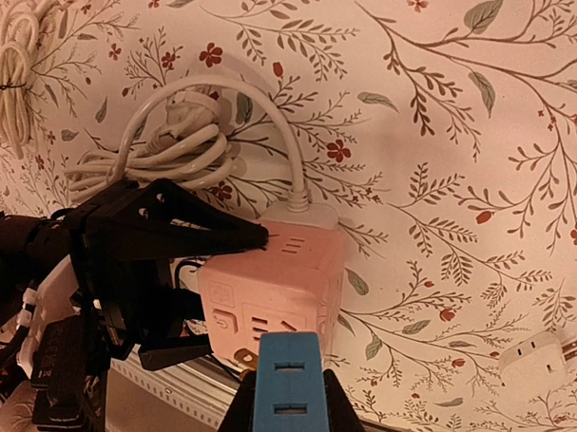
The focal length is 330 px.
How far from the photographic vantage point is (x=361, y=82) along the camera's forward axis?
17.4cm

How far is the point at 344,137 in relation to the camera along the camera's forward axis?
190 mm

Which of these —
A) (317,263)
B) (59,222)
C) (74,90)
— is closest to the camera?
(317,263)

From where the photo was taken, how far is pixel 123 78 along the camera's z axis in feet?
0.718

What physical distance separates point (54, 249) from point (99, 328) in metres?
0.074

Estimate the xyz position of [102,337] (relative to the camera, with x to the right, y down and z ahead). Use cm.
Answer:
(-8.6, 5.6, 12.6)

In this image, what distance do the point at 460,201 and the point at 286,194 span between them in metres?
0.113

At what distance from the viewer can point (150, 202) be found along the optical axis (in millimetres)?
165

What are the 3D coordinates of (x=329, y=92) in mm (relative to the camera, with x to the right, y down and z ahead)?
(24, -73, 182)

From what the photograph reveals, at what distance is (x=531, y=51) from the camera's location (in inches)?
5.25

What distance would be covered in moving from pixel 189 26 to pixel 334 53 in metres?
0.101

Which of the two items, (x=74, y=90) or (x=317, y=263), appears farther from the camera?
(x=74, y=90)

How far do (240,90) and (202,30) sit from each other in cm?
5.3

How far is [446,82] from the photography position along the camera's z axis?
0.520 ft

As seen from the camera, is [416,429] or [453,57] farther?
[416,429]

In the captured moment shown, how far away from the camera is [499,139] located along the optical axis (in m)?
0.160

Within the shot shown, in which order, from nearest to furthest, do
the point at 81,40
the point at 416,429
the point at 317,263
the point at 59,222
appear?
1. the point at 317,263
2. the point at 59,222
3. the point at 81,40
4. the point at 416,429

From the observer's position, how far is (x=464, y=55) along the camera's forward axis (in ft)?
0.489

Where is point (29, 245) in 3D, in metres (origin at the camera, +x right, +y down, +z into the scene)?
(-0.167, 0.019, 0.163)

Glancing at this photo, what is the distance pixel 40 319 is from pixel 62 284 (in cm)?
2.9

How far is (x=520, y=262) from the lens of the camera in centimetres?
18.2

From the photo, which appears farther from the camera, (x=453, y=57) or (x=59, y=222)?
(x=59, y=222)

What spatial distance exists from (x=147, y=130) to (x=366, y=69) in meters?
0.166
